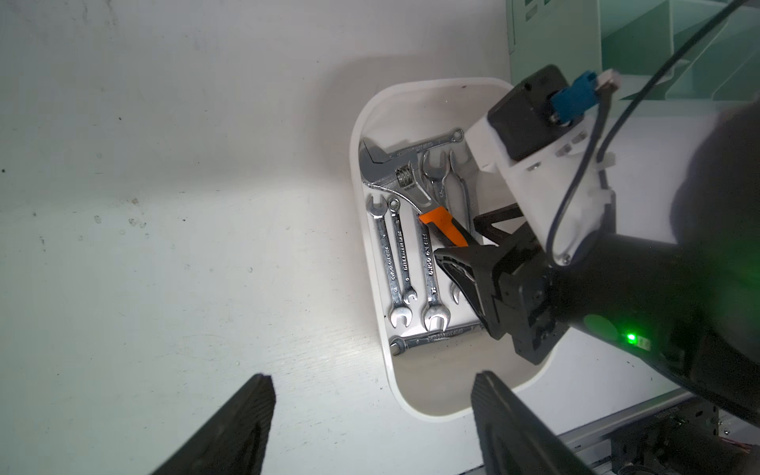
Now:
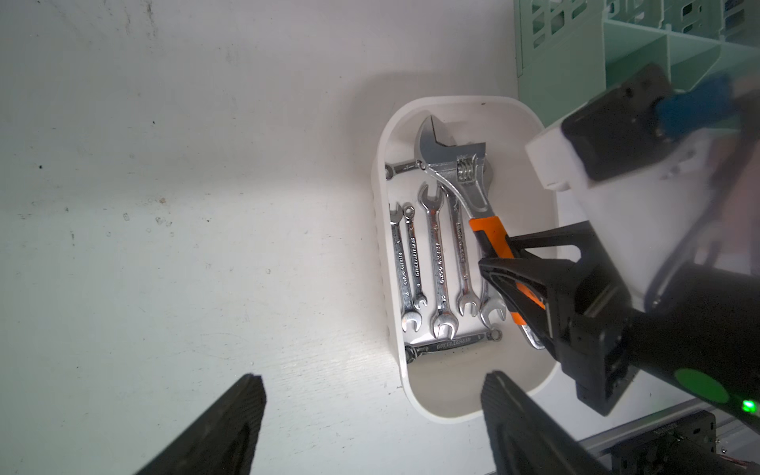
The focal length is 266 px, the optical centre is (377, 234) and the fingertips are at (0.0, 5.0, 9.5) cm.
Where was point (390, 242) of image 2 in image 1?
[372, 236]
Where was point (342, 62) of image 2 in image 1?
[316, 47]
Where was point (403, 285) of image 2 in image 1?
[391, 280]
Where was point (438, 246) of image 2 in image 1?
[425, 237]
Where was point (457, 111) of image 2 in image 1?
[437, 95]
